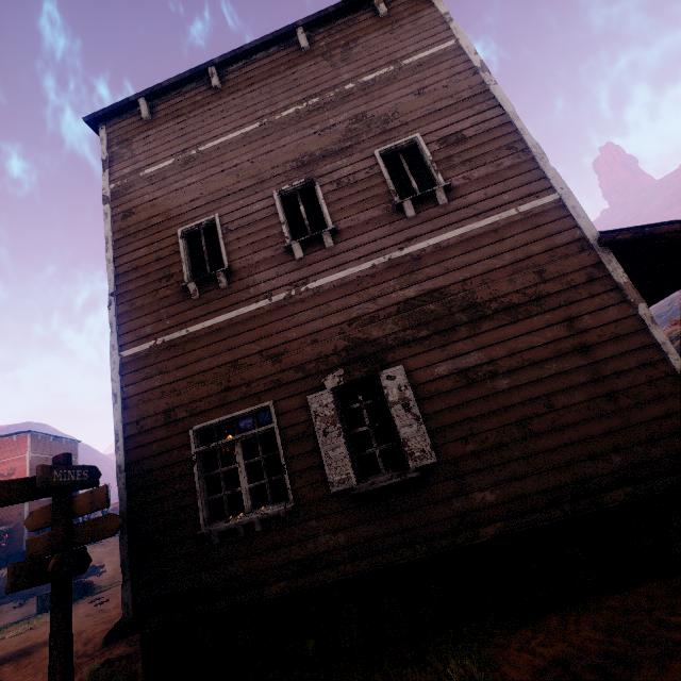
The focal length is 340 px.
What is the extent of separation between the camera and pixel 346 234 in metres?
5.84

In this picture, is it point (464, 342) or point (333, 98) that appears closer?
point (464, 342)

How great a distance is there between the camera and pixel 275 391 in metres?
5.27

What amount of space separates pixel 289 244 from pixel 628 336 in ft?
16.8

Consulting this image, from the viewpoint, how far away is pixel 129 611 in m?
4.72

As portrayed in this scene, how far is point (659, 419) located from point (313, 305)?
4.81 m

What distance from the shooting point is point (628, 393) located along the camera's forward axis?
14.1ft

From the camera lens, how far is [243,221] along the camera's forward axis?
639cm

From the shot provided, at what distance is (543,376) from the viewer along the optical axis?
456cm

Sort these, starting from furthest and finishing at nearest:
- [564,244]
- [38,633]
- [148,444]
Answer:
[38,633], [148,444], [564,244]

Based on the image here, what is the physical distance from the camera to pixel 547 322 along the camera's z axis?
4.75 m

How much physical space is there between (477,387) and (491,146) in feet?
13.6

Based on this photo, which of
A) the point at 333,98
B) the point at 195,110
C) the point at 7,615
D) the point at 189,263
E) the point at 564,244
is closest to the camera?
the point at 564,244

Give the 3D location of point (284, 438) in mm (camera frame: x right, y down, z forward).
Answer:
(-822, 1449, 5012)

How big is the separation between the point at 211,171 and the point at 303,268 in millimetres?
3185

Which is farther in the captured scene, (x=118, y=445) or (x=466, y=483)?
(x=118, y=445)

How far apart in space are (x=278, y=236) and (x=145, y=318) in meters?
2.84

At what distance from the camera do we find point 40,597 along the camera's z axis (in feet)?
52.2

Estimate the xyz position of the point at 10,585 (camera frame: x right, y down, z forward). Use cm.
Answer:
(-343, 255, 354)

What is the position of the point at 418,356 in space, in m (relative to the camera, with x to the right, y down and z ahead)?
(1.14, 0.24, 4.98)

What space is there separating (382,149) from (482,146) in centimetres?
171

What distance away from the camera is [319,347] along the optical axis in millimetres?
5320

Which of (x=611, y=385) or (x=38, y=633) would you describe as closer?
(x=611, y=385)
